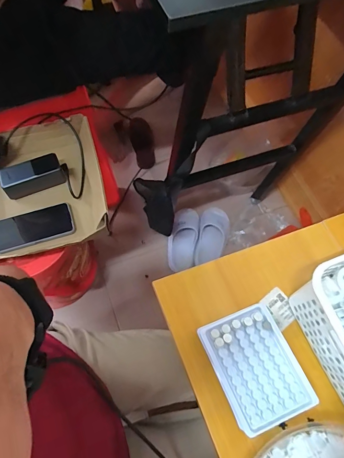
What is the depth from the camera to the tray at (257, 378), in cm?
40.7
